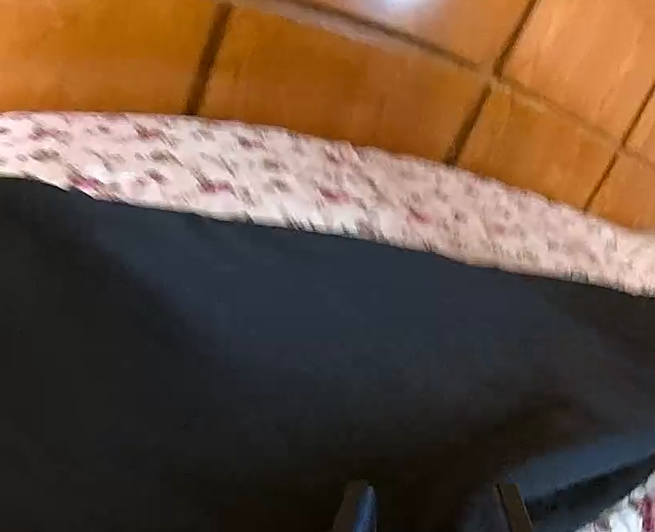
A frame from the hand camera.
1. Is the flowered bedsheet @ (644,525) less than 0.1 m from the camera?
no
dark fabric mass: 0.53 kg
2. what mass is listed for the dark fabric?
The dark fabric's mass is listed as 0.53 kg.
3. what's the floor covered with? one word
Tiles
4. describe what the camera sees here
A dark piece of fabric lies over a pale floral cloth, with shiny orange-brown tiles along the top and two dark gripper tips at the bottom edge.
5. Camera-wise, point (19,385) or point (311,359), which is closer?
point (19,385)
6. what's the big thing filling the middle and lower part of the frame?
dark navy or black fabric
7. Where along the depth axis is point (233,180), counting from the camera?
~0.391 m
